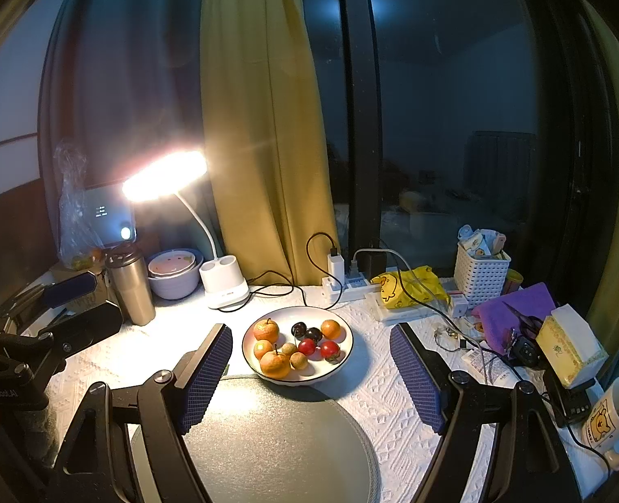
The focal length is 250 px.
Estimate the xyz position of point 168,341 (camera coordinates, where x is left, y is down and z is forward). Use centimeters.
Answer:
(27.0, 17.0, 40.2)

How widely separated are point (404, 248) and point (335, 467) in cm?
52.3

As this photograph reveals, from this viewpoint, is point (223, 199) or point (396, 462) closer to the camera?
point (396, 462)

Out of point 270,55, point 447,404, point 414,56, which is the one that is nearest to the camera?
point 447,404

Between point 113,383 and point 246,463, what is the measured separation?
0.273 m

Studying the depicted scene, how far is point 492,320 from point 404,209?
0.328 metres

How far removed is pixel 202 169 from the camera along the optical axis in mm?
362

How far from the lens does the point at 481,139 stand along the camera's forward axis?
0.495 metres

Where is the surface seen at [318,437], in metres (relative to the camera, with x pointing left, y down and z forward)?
(-0.010, 0.224, 0.242)

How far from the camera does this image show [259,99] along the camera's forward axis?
1.297ft

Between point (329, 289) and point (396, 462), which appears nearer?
point (396, 462)

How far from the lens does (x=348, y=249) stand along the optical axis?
585mm

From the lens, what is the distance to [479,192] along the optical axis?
21.79 inches

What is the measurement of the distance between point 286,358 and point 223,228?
333mm

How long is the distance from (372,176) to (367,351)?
1.191 feet

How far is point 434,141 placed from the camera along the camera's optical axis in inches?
19.72

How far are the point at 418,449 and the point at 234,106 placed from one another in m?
0.586

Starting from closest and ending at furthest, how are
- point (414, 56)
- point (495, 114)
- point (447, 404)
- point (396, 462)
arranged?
point (447, 404) < point (396, 462) < point (414, 56) < point (495, 114)

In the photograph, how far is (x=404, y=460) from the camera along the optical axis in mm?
198

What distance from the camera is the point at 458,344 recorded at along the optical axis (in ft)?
1.161

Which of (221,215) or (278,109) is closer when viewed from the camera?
(278,109)

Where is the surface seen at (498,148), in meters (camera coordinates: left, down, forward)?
(-0.516, -0.287, 0.502)

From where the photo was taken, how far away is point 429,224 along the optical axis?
588 millimetres
